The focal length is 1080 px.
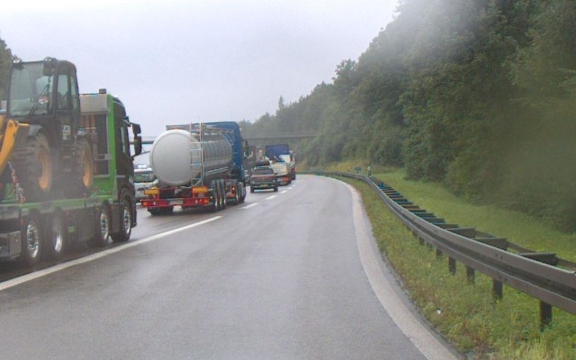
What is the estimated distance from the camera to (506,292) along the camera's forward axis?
39.1ft

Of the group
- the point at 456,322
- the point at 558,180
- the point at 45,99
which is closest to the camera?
the point at 456,322

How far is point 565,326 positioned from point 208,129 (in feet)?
104

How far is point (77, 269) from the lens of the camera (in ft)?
55.0

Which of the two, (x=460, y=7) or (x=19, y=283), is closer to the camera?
(x=19, y=283)

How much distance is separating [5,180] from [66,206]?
1370 millimetres

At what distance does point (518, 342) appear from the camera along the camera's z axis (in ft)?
29.4

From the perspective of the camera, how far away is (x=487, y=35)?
4451 cm

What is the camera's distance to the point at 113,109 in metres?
23.3

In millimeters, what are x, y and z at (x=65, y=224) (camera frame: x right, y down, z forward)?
(-4064, 784, 19536)

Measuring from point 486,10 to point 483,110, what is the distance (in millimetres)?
6718

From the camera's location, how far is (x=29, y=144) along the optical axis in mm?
18241

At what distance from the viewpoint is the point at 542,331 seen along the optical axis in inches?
381

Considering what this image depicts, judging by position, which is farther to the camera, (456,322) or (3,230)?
(3,230)

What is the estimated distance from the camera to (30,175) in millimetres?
18184

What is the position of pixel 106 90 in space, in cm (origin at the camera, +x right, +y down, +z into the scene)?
(-396, -186, 2336)

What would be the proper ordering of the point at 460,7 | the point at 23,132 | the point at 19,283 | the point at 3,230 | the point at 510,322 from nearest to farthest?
the point at 510,322 → the point at 19,283 → the point at 3,230 → the point at 23,132 → the point at 460,7

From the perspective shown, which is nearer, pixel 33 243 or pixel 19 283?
pixel 19 283

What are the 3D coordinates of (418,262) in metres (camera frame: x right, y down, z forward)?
(1.84, 1.11, 15.50)

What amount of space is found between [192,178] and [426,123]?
116ft

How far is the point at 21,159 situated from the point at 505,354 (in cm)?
1144

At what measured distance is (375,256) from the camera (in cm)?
1955

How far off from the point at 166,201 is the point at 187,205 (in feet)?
2.76
